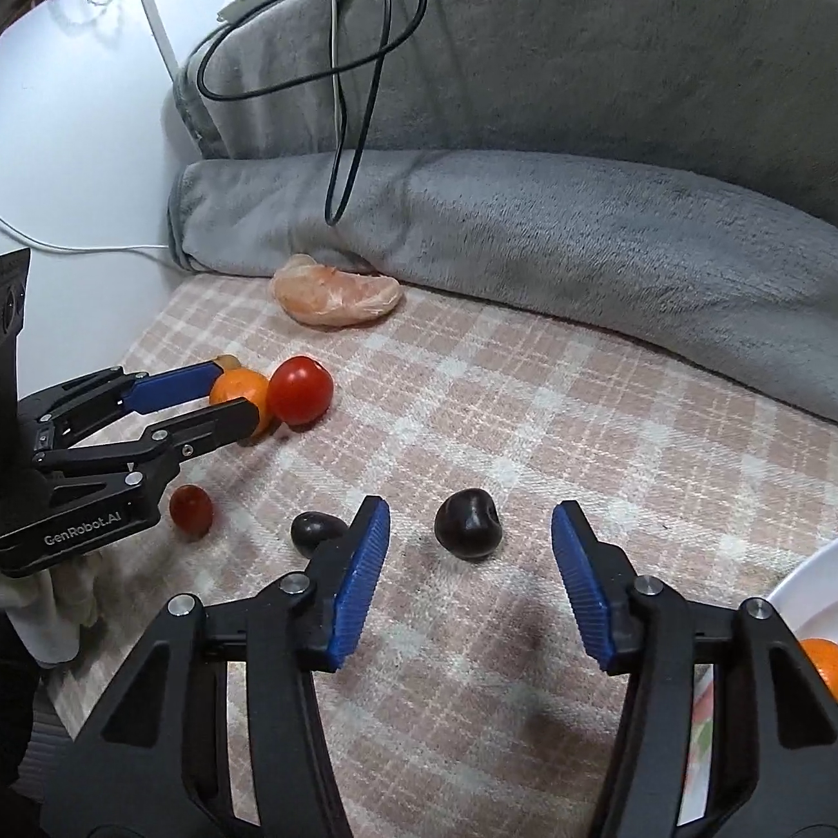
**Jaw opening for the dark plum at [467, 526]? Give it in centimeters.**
roughly 2.3 centimeters

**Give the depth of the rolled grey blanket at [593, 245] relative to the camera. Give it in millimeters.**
roughly 156 millimeters

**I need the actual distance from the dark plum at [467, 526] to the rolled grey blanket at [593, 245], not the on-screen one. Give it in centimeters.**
roughly 12.6 centimeters

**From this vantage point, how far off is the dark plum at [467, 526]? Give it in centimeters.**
roughly 13.0 centimeters

